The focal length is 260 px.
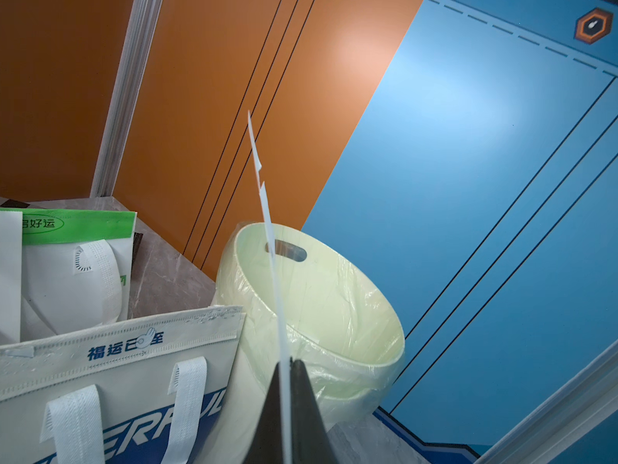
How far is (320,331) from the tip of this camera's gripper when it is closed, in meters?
0.433

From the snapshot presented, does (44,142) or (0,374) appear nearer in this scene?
(0,374)

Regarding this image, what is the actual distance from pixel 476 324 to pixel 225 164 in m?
0.668

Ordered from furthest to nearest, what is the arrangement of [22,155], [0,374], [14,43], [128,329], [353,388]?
[22,155]
[14,43]
[353,388]
[128,329]
[0,374]

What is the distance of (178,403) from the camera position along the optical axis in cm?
20.4

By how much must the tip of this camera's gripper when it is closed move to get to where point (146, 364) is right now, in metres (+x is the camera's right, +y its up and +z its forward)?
(-0.109, -0.039, 0.082)

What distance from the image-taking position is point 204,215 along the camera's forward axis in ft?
2.333

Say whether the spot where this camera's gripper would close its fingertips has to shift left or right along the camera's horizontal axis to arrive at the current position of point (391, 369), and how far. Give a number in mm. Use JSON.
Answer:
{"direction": "right", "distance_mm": 95}

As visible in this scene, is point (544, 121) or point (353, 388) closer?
point (353, 388)

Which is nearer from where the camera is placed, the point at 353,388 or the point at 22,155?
the point at 353,388

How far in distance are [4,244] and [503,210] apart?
713 mm

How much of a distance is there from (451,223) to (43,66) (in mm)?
930

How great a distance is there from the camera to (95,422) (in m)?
0.153

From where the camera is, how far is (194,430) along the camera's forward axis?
223 millimetres

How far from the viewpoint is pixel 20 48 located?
476 mm

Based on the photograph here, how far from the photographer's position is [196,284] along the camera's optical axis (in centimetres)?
66.8

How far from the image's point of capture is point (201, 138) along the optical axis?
672mm

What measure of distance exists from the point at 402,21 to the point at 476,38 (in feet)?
0.436

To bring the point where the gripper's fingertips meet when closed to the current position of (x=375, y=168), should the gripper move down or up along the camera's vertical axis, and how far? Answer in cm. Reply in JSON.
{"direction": "up", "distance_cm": 17.6}

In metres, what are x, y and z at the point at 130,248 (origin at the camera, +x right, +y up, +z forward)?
(-0.234, -0.019, 0.323)

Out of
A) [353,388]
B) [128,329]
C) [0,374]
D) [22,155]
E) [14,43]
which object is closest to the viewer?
[0,374]

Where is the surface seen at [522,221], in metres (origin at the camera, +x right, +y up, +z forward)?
(0.396, 0.018, 0.517)

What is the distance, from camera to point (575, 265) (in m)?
0.505

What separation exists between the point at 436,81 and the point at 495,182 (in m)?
0.211

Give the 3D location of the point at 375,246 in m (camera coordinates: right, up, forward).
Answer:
(0.146, -0.029, 0.599)

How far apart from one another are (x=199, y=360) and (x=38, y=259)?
197 millimetres

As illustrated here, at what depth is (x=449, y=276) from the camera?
56.9 cm
